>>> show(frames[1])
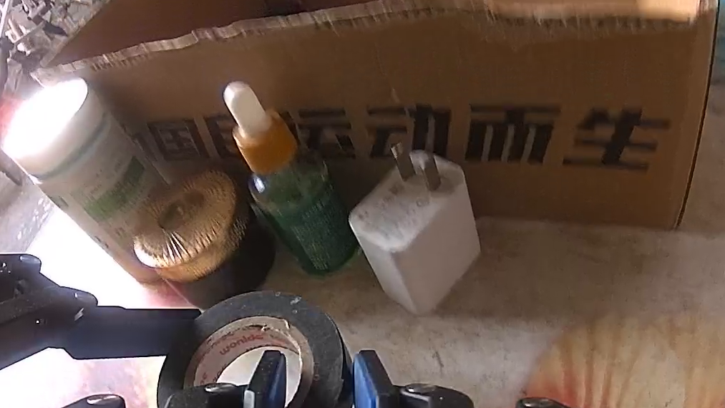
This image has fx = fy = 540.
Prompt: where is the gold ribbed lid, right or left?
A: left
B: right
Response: A: left

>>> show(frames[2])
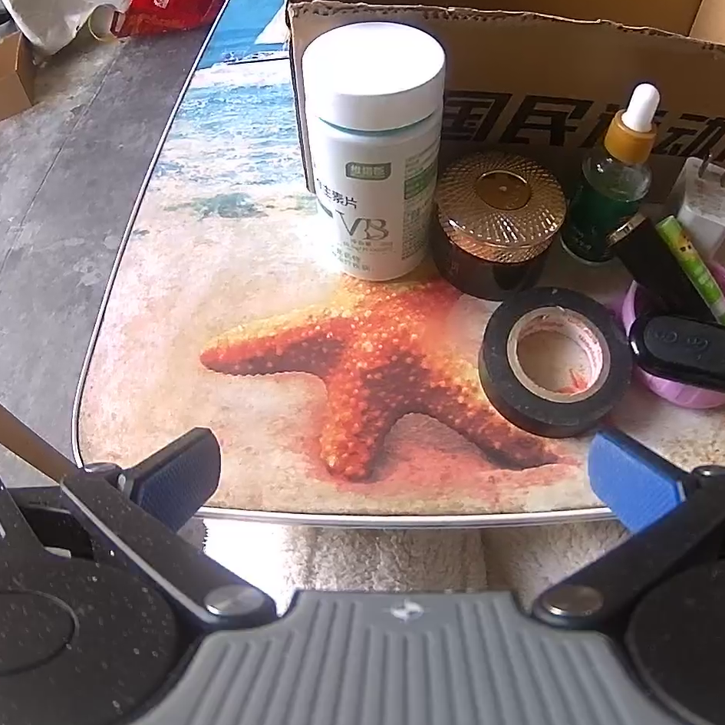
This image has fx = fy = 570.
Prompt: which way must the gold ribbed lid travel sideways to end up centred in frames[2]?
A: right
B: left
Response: B: left

